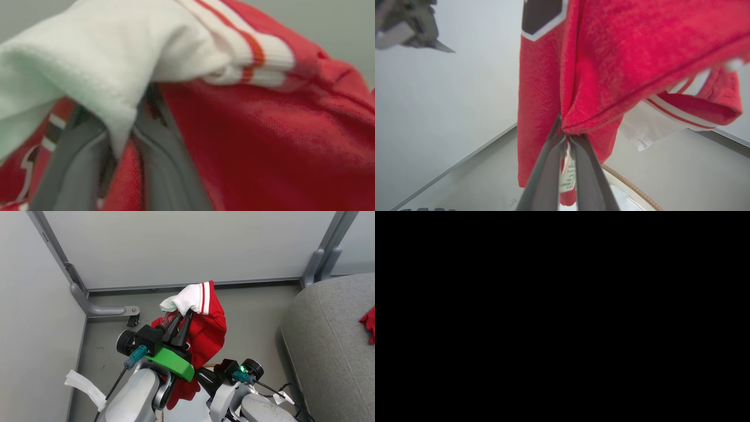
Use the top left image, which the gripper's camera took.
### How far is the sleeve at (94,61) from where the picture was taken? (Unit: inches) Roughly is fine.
3 inches

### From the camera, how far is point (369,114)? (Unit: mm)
104 millimetres

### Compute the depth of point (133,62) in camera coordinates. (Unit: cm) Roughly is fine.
8 centimetres

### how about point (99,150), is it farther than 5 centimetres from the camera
yes

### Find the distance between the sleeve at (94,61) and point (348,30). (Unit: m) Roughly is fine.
1.26 metres

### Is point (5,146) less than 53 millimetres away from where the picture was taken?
no

